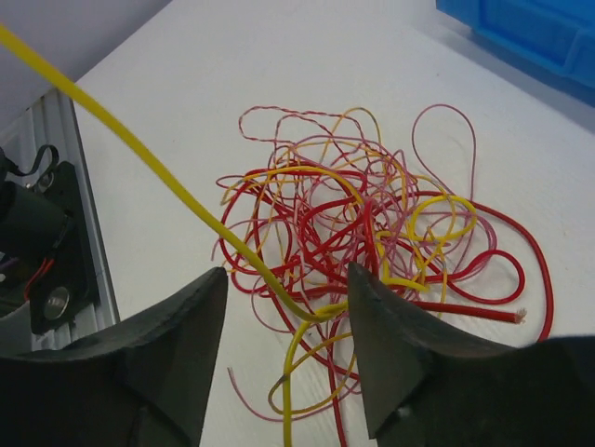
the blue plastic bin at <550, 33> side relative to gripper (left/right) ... right
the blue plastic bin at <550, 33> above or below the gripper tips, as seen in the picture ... above
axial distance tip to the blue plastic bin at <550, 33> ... 127 millimetres
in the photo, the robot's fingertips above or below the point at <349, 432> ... above
